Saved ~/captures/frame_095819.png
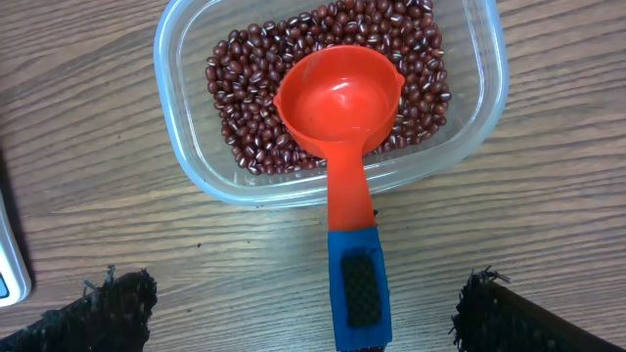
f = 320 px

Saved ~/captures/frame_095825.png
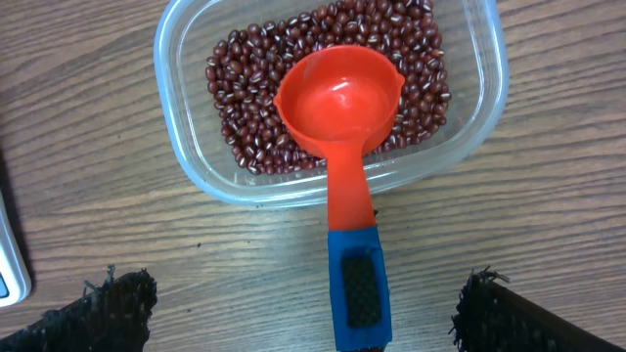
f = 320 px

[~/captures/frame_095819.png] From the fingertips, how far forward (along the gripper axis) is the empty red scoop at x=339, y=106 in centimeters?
Roughly 11.2 centimeters
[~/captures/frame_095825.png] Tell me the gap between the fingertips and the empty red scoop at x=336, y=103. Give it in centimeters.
Roughly 11.9 centimeters
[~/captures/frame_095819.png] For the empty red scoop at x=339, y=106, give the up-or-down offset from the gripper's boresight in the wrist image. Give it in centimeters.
Up by 3.1 centimeters
